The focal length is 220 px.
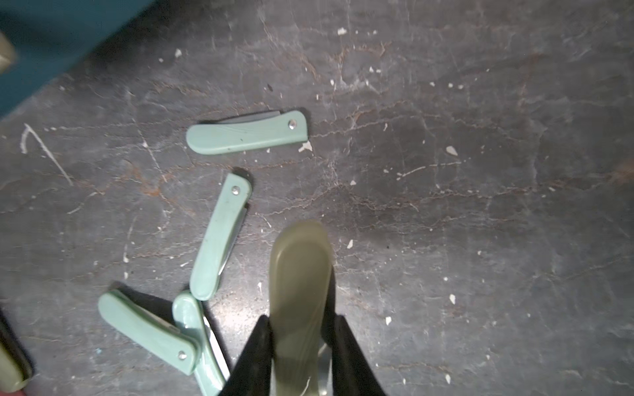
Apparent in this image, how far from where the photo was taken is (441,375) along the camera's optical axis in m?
0.17

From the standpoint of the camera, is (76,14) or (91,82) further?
(91,82)

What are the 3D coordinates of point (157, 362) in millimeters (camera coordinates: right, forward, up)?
(-125, 188, -130)

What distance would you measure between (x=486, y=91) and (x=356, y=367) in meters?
0.20

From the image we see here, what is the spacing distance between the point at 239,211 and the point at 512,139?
0.697 ft

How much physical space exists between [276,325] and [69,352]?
9.74 inches

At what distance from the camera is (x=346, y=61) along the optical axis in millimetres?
175

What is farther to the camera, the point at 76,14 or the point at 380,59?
the point at 380,59

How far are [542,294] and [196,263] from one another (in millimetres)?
262

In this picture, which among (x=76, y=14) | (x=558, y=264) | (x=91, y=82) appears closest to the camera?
(x=76, y=14)

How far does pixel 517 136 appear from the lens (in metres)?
0.17

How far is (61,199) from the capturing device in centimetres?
19.6

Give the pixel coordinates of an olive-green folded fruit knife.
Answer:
[298, 274]

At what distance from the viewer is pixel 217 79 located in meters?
0.18

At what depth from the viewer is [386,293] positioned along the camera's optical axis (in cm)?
17.3

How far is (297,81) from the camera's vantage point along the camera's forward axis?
0.18 m

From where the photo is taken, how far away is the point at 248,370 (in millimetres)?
68

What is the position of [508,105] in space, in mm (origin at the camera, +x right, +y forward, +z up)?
(152, 166, 65)
